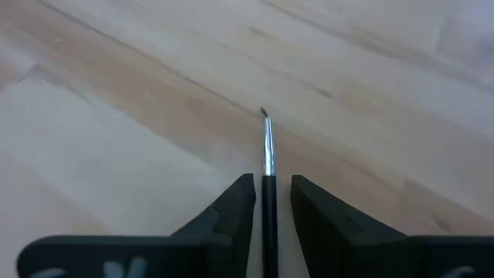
Question: What 3D move, in the hand's own frame, puts the fingertips on the thin brush seen at <267, 154> in centimetres? Answer in a sentence.
Answer: Using the gripper's own axes, the move from the fingertips to the thin brush seen at <267, 154> is 0.2 centimeters left, 1.3 centimeters up and 0.1 centimeters forward.

